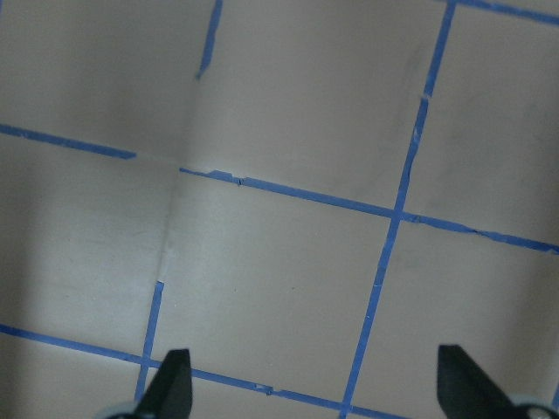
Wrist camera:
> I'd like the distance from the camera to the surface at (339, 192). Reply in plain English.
Roughly 453 mm from the viewpoint.
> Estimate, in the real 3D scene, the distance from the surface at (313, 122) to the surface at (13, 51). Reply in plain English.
About 346 mm, straight-line.
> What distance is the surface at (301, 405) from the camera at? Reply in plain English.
That's 485 mm.
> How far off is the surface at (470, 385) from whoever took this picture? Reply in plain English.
About 119 mm from the camera.
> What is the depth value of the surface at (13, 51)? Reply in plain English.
The depth is 453 mm.
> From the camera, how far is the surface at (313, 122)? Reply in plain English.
446 mm from the camera.
